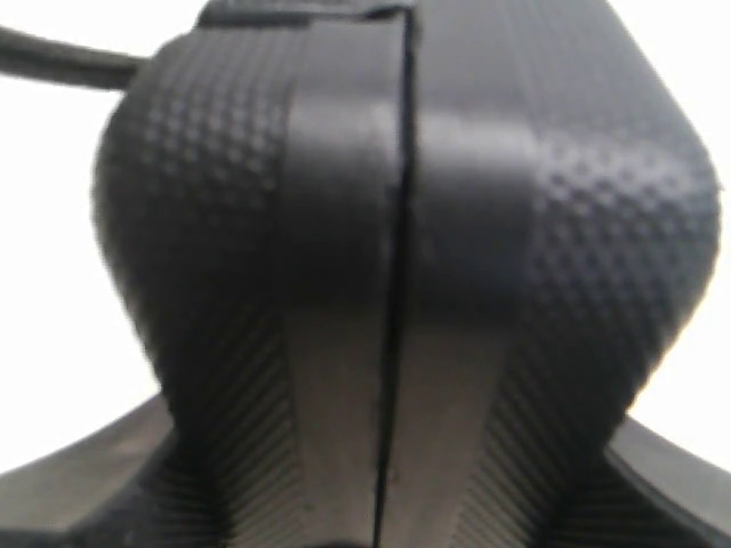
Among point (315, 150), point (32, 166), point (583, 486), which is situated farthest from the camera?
point (32, 166)

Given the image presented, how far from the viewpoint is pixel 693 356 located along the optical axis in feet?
1.23

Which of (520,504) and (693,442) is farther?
(693,442)

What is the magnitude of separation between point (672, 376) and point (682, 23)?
324 millimetres

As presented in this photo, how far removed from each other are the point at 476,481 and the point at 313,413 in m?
0.02

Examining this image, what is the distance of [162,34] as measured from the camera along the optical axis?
45.5 centimetres

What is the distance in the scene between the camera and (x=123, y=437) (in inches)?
2.90

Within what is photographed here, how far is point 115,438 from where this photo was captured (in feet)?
0.24

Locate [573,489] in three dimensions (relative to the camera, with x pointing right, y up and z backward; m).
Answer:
(0.026, -0.029, -0.070)

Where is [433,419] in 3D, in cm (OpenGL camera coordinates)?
(0.8, -1.8, -6.2)

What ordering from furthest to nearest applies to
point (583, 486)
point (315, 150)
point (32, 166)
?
point (32, 166) → point (583, 486) → point (315, 150)

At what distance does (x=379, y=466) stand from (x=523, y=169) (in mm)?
40

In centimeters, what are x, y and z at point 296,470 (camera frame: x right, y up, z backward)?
(-0.8, -2.7, -6.9)

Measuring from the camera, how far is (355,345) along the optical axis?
0.06 metres

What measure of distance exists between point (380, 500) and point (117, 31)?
0.46 m

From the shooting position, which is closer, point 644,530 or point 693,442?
point 644,530

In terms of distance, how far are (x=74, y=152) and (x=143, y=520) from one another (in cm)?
31.7

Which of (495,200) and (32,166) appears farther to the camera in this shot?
(32,166)

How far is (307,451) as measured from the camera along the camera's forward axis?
67mm

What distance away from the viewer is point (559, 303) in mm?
51

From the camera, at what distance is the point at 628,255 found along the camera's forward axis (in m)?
0.05

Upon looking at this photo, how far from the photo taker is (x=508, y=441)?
0.208 feet
